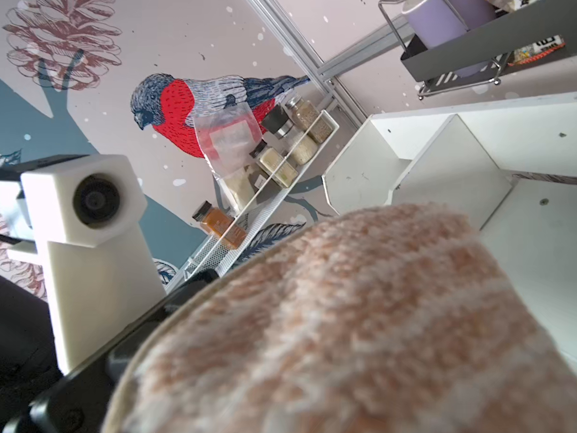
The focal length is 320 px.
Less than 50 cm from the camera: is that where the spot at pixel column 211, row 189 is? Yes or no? no
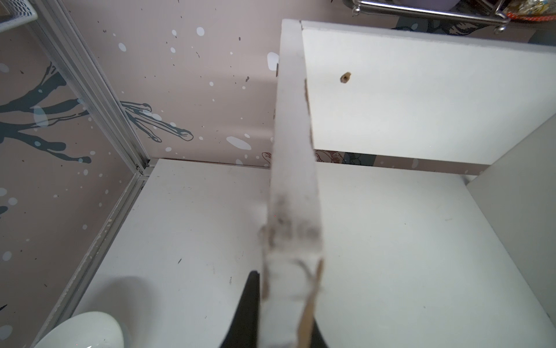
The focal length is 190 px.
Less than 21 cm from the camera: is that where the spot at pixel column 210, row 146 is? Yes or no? no
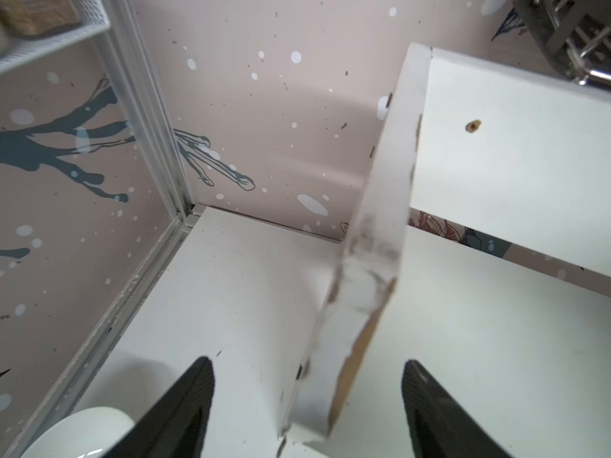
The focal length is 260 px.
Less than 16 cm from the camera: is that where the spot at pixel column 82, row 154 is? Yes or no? no
